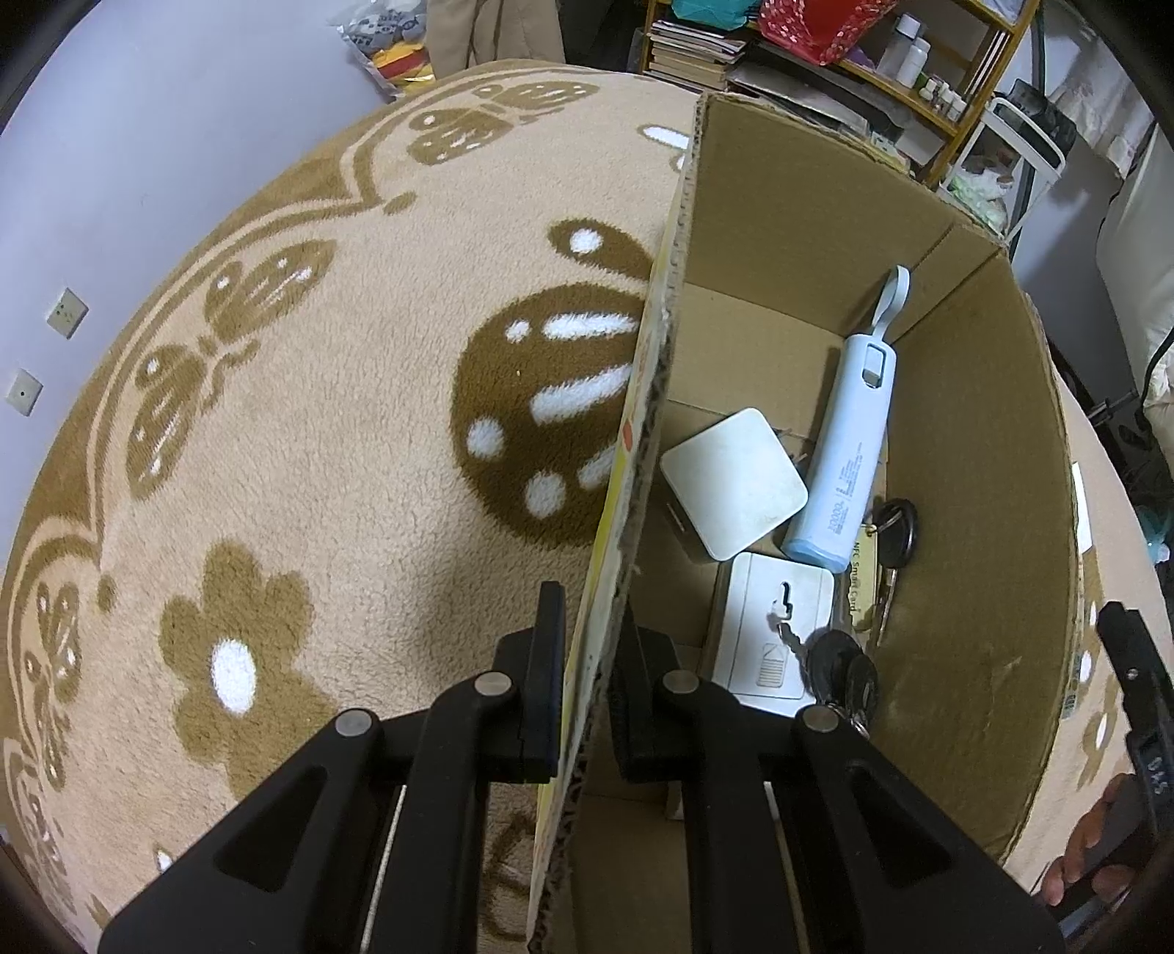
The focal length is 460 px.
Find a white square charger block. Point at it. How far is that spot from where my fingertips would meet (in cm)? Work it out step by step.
Where the fingertips would meet: pixel (580, 598), depth ≈ 13.1 cm
White square charger block: pixel (735, 481), depth ≈ 15.7 cm
Ahead = object depth − fingertip depth = 15.7 − 13.1 = 2.6 cm
Right of the fingertips ≈ 5.6 cm
Down from the fingertips ≈ -3.4 cm
Straight-line distance = √(ahead² + right² + down²) = √(2.6² + 5.6² + (-3.4)²) = 7.0 cm
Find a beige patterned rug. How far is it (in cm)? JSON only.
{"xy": [323, 472], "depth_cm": 17.1}
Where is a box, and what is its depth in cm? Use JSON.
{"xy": [789, 230], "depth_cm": 15.2}
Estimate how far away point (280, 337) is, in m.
0.193
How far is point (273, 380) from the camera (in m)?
0.184
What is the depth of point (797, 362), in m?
0.193
